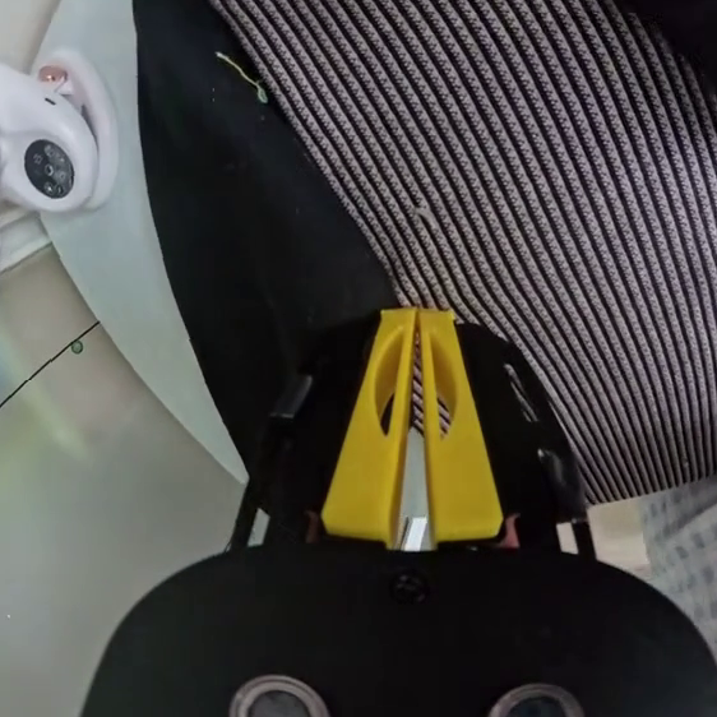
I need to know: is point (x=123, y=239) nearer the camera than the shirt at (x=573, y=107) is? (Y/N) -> N.
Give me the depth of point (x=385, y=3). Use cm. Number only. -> 9.2
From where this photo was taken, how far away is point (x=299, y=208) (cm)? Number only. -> 13.7
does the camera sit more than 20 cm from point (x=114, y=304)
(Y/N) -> Y.
